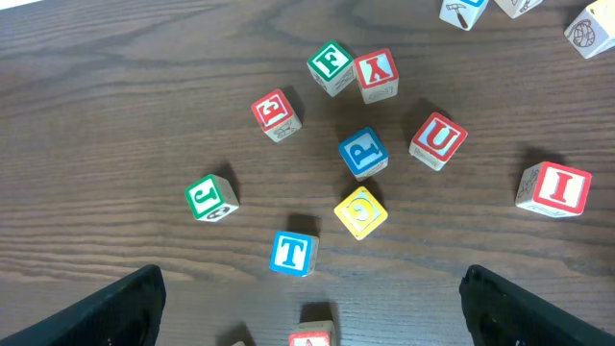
Aligning with the pale block at [457, 18]. Lateral correction? Vertical correction? Report lengths in inches. Return JSON. Use signs: + is right and down.
Answer:
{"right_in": 5.0, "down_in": -2.9}
On which side, left or right, of the fingers is the yellow cube at [361, 212]? Return JSON.
Answer:
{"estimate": "right"}
If I wanted my jaws lined up with the blue-edged cube at [363, 153], how far would I slide sideways? Report lengths in inches. Return JSON. Positive means right.
Answer:
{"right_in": 1.7}
